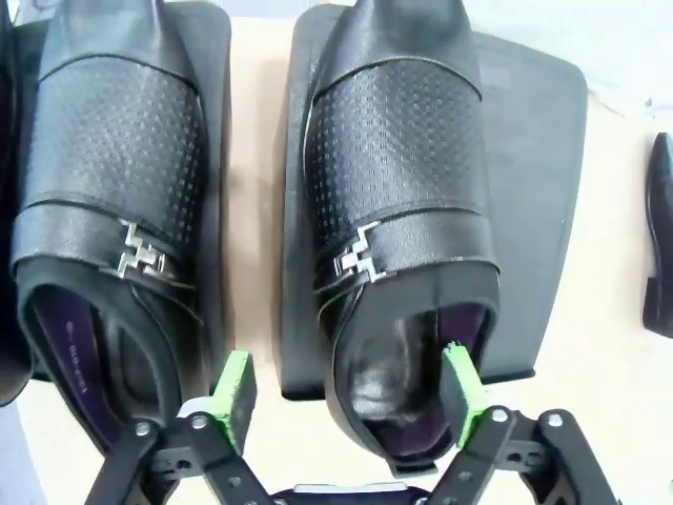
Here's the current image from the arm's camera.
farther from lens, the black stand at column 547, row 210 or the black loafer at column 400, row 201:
The black stand
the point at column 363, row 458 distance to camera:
328 millimetres
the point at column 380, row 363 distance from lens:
211 millimetres
